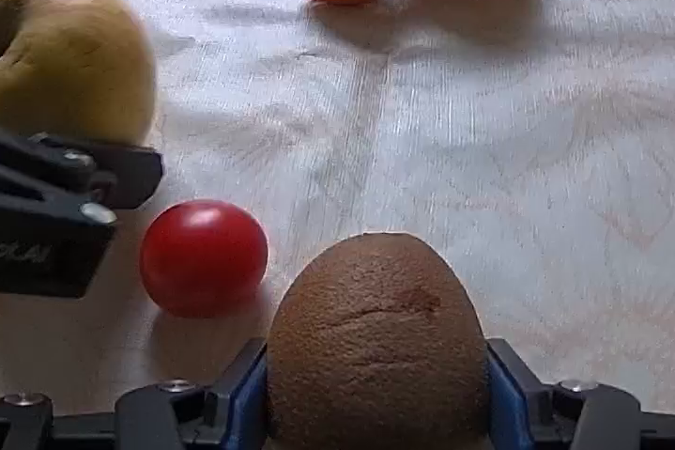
Would shifting the brown kiwi to the left, in the camera's view, reduce its clearance from the cherry tomato near (202, 256)?
Answer: yes
In a camera frame with z pointing forward, is the z-offset from the brown kiwi to the cherry tomato near (202, 256) negative or positive?
Answer: positive
If a gripper meant to grasp the leftmost of the cherry tomato near (202, 256) or the brown kiwi in the image slipped onto the other one, which did it end up grasping?
Answer: the brown kiwi
If the camera moved only as far as the cherry tomato near (202, 256) is away, would it still fall short of the brown kiwi?
Answer: no
